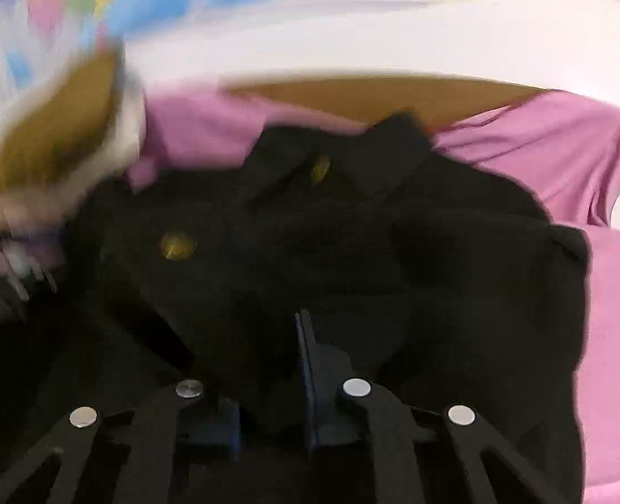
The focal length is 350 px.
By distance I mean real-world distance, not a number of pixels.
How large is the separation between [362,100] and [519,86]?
0.172 m

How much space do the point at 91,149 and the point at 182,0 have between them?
208 mm

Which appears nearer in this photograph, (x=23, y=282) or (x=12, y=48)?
(x=23, y=282)

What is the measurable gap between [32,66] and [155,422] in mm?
723

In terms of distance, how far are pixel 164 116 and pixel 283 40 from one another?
206 millimetres

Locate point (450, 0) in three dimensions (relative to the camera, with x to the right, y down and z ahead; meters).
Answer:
(0.139, -0.225, 0.236)

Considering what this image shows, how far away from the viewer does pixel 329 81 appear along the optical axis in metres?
0.340

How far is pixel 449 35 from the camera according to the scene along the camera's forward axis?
0.263 metres

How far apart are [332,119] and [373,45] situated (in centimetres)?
9.9

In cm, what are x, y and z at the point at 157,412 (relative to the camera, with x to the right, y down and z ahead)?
(-3.4, 3.7, 6.7)

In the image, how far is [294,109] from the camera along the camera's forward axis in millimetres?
371

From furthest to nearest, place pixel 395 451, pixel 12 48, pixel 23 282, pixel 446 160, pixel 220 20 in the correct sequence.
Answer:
pixel 12 48 > pixel 220 20 > pixel 446 160 > pixel 23 282 > pixel 395 451

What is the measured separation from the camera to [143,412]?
0.217ft

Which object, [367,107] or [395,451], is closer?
[395,451]

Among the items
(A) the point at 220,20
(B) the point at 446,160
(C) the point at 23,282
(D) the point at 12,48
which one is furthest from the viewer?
(D) the point at 12,48

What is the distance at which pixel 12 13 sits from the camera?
0.330 m

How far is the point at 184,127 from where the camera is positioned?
421 mm

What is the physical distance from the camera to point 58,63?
409 millimetres

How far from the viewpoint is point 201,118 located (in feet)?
1.327

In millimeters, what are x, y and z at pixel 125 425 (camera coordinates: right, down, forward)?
(-43, 43, 67)

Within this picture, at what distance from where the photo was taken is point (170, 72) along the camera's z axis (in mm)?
384

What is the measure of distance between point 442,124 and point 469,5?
0.424 feet

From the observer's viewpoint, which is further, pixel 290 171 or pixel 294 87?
pixel 294 87
